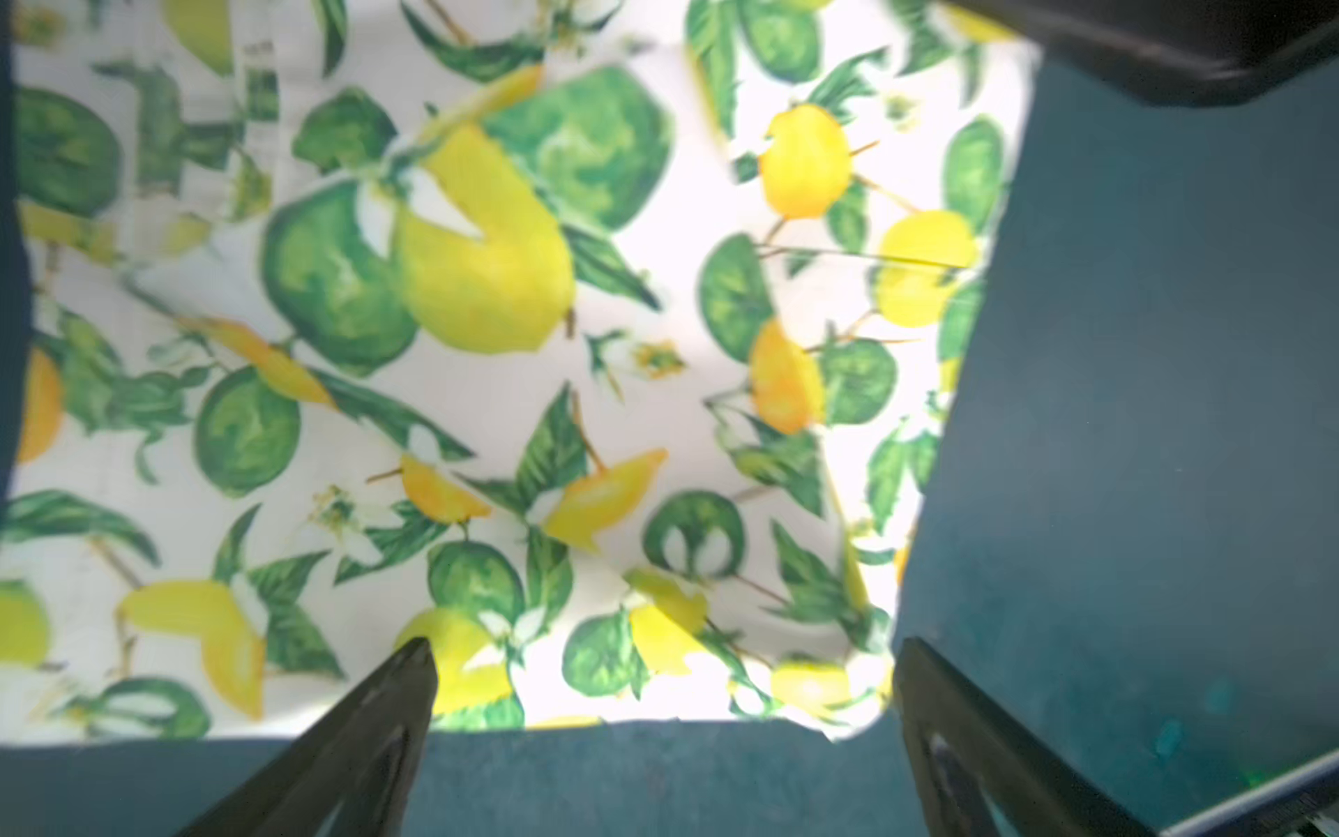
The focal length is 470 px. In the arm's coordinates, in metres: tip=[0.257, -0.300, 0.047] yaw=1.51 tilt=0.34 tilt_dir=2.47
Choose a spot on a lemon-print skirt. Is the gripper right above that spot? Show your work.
Lemon-print skirt: at (644, 480)
Going straight down, the gripper lands at: (639, 608)
Error right in the picture ~ 0.001 m
Error up in the picture ~ 0.031 m
Picture right, in the arm's axes = (cos(yaw), sin(yaw)) = (cos(1.51), sin(1.51)) = (0.061, 0.998)
Picture up, in the arm's axes = (-sin(yaw), cos(yaw)) = (-0.998, 0.061)
Move = error right * picture right + error up * picture up = 0.001 * (0.061, 0.998) + 0.031 * (-0.998, 0.061) = (-0.031, 0.003) m
Target = tip + move = (0.257, -0.300) + (-0.031, 0.003) = (0.226, -0.297) m
Distance to move = sqrt((-0.031)**2 + 0.003**2) = 0.031 m
Lined up (within 0.02 m)? 0.031 >= 0.02, so no
